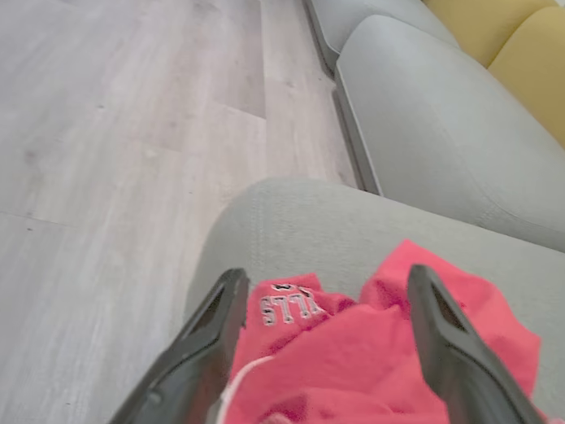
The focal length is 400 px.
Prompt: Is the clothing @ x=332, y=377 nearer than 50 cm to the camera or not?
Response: Yes

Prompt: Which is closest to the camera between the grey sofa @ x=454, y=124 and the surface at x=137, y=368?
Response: surface at x=137, y=368

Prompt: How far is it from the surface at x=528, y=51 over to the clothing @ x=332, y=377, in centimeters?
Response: 169.3

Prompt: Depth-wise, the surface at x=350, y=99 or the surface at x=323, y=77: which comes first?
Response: surface at x=350, y=99

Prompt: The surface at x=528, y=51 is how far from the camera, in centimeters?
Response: 146.6

